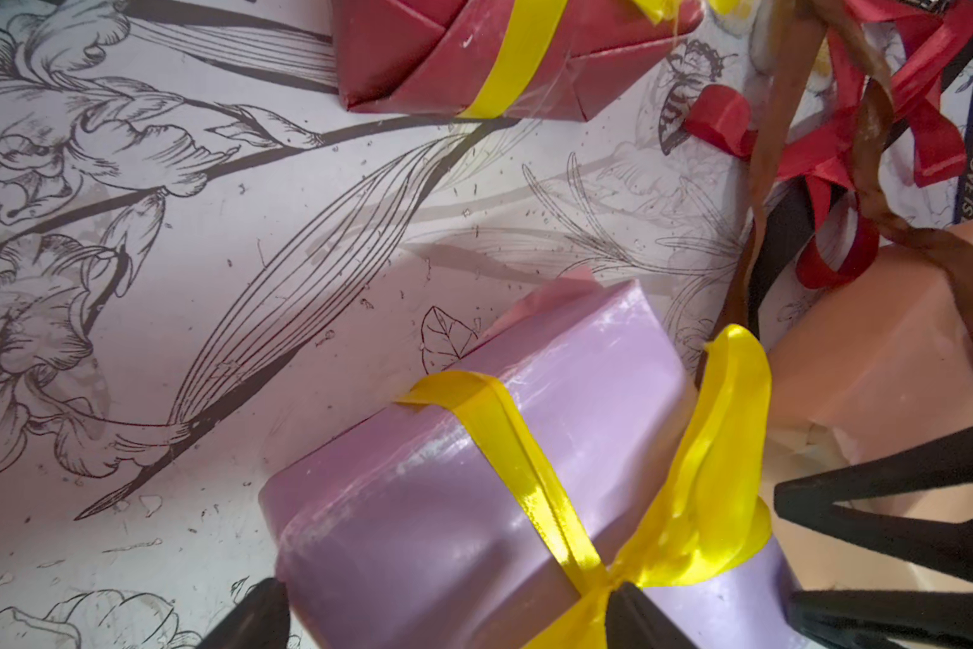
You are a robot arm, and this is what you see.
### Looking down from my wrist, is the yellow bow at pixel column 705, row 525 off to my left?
no

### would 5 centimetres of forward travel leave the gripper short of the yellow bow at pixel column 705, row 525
no

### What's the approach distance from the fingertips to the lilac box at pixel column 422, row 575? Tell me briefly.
1 centimetre or so.

